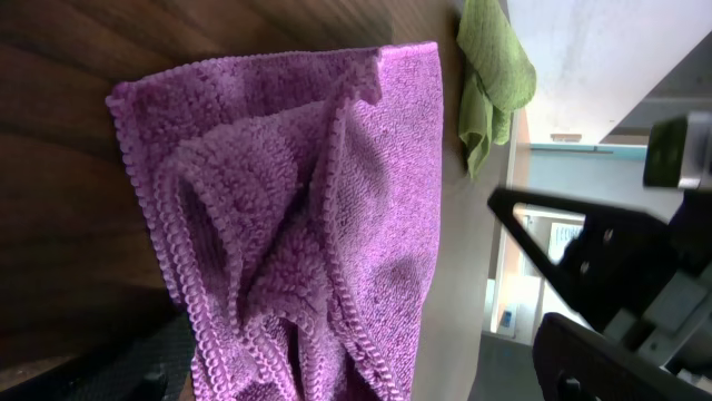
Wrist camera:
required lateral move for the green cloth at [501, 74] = Right
